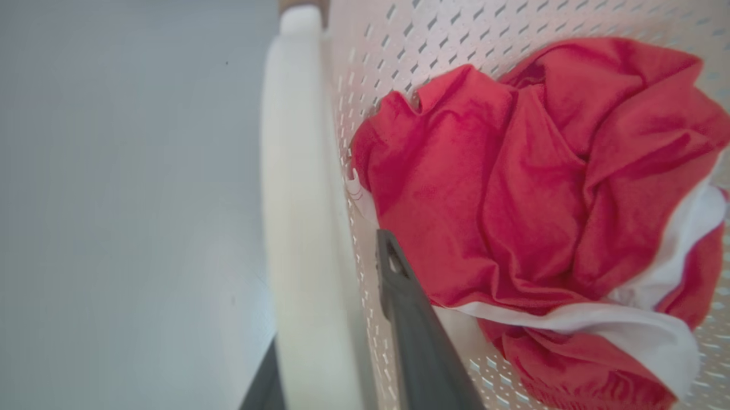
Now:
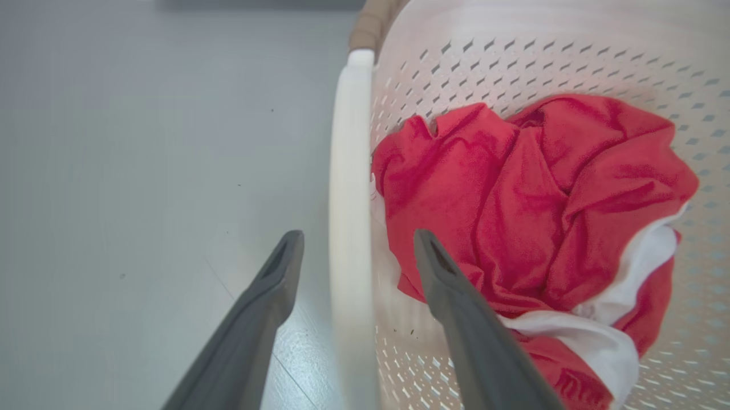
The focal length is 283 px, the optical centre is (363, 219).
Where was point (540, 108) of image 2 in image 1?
[537, 61]
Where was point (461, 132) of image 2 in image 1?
[448, 103]
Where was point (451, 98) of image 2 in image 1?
[432, 64]
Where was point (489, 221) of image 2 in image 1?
[496, 205]
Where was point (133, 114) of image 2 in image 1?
[54, 136]
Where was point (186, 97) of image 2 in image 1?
[114, 106]
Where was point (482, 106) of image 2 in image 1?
[469, 68]
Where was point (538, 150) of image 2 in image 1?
[543, 112]
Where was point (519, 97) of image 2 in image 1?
[510, 51]
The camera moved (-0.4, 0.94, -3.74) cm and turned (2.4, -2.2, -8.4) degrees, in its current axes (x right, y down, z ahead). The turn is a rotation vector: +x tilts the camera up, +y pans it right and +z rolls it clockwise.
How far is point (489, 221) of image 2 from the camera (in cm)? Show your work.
Match in image 1: (496, 205)
Lens distortion: small
With the camera's turn undone = (496, 205) rotated by (-2.4, 2.2, 8.4) degrees = (509, 237)
Parallax in x = 509 - 489 = 20 px
Pixels from centre = 509 - 363 = 146 px
Depth = (focal length × move right - pixels from centre × move ahead) / parallax = (283 × (-0.4) - 146 × (-3.74)) / 20 = (-113.2 - (-546.04)) / 20 = 432.84 / 20 = 21.6 cm
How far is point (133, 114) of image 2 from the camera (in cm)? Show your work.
Match in image 1: (54, 136)
Lens distortion: too large to triangulate
Estimated depth ≈ 24.8 cm
